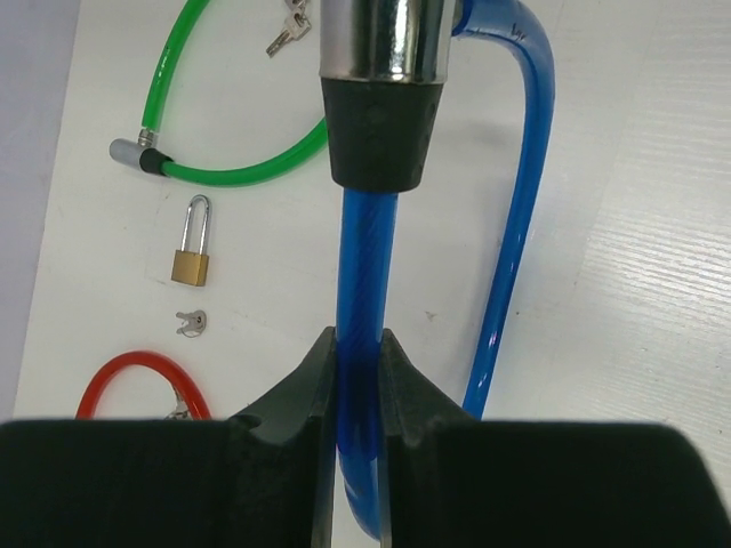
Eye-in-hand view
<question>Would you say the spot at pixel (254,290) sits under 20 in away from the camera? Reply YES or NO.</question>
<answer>YES</answer>
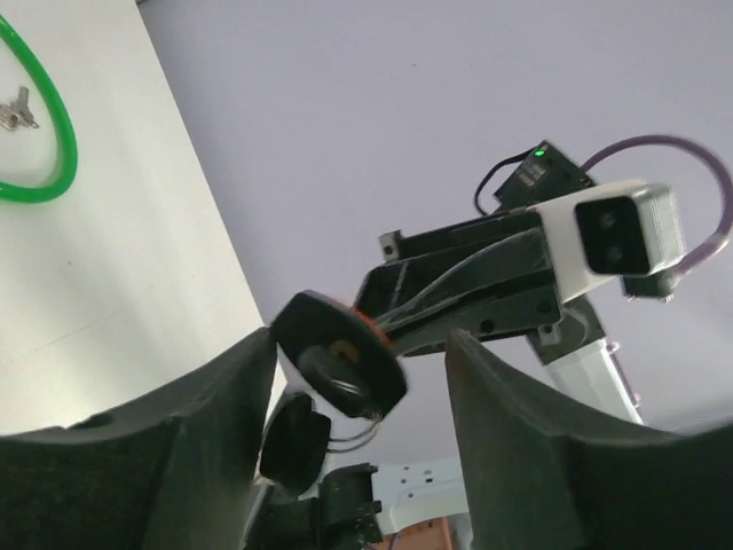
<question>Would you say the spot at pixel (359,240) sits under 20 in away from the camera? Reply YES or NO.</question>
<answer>NO</answer>
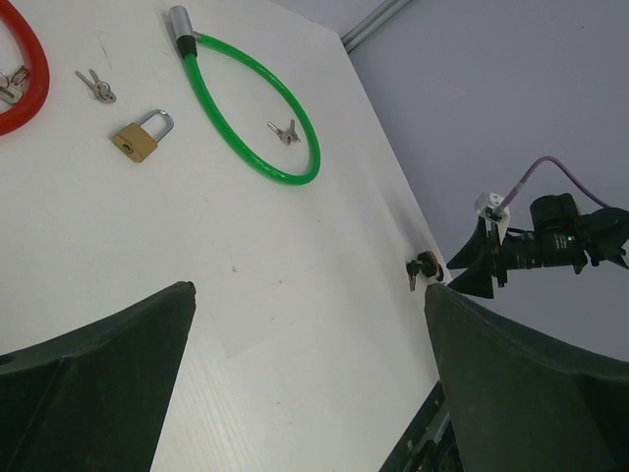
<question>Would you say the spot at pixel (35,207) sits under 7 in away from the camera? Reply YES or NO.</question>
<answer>NO</answer>
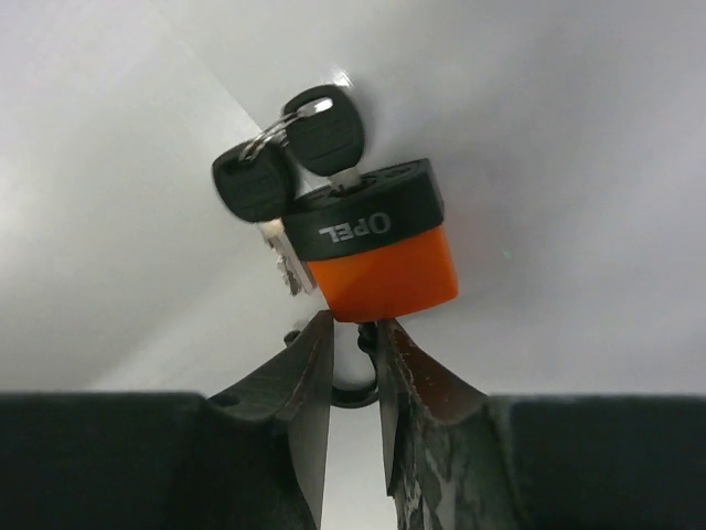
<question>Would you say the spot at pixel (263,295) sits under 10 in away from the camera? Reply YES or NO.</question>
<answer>YES</answer>
